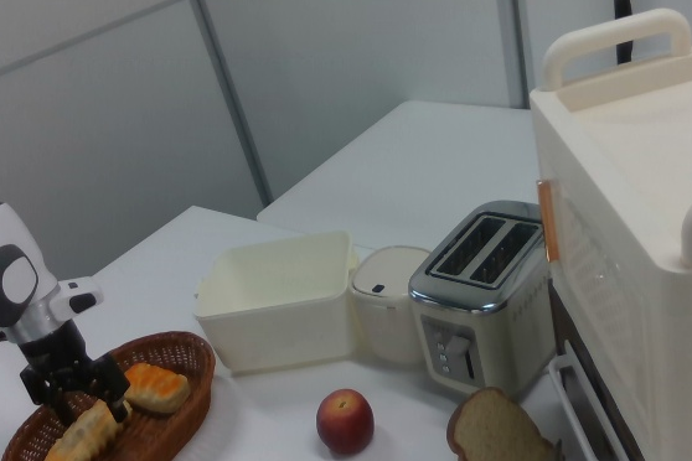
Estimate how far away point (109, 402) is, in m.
1.04
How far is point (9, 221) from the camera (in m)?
0.94
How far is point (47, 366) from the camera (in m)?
1.00
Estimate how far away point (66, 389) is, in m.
1.05
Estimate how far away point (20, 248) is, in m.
0.94
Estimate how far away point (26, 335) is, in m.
0.97
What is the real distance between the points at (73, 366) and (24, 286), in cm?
17.0
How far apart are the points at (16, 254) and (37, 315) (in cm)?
10.0
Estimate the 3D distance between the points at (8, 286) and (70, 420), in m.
0.31
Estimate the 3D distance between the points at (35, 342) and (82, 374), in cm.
7.7
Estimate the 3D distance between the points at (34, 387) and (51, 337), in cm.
11.7
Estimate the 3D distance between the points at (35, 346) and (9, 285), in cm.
14.3
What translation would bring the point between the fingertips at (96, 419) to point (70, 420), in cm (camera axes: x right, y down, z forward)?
-4.2, 0.4, 1.1
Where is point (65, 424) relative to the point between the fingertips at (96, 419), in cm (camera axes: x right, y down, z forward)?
-4.6, 0.8, 0.3
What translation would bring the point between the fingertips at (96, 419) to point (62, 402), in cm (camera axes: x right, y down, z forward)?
-4.9, -2.5, 0.2
